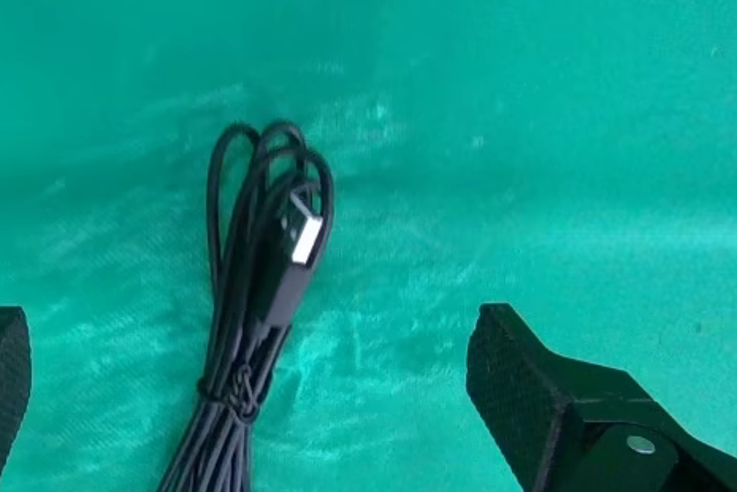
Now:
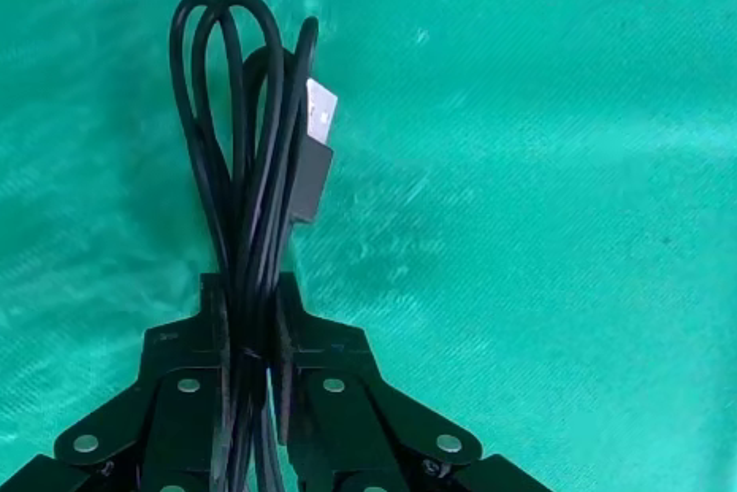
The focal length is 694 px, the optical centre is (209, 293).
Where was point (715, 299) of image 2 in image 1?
out of view
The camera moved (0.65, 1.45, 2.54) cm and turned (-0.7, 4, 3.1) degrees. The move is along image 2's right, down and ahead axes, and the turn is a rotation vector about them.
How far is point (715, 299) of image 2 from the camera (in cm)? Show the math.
Match in image 1: out of view, so can't triangulate
Estimated depth ≈ 18.1 cm
